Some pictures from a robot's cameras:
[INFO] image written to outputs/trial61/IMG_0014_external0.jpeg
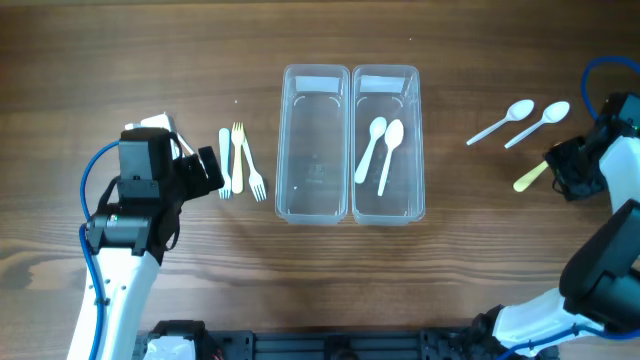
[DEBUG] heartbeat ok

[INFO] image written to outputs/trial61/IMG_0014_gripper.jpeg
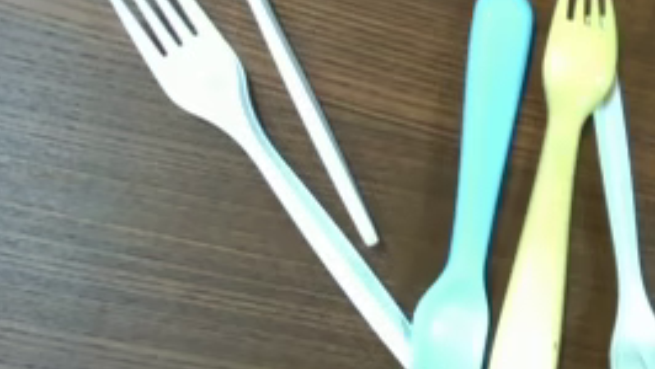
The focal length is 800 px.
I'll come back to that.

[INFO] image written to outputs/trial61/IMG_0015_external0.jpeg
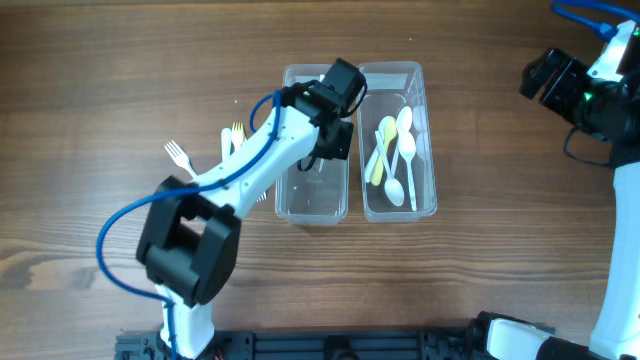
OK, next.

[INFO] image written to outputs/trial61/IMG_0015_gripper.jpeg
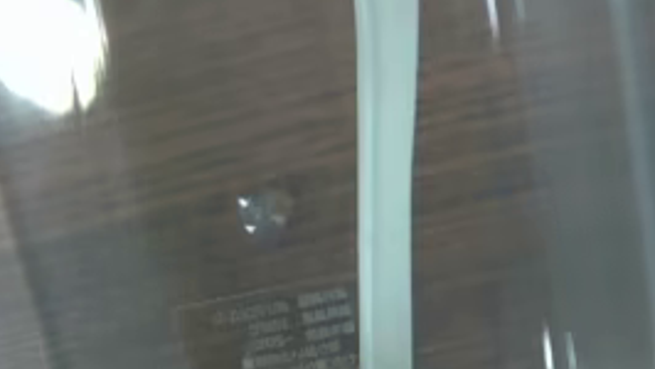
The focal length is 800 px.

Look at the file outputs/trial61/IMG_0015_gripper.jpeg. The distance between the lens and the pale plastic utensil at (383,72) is 16.7 cm.
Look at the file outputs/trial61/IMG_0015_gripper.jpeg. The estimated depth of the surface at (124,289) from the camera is 18.3 cm.
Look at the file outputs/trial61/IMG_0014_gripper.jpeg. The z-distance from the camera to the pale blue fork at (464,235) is 26.6 cm.
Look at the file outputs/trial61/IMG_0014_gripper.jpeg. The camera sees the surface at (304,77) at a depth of 27.6 cm.
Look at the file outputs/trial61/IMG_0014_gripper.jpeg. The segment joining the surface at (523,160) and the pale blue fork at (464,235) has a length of 3.5 cm.
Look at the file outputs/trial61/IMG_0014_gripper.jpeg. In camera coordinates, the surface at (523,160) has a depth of 27.4 cm.
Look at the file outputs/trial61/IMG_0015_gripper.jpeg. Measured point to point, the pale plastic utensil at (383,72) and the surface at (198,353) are 7.6 cm apart.
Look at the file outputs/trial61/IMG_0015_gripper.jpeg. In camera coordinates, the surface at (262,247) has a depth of 17.8 cm.
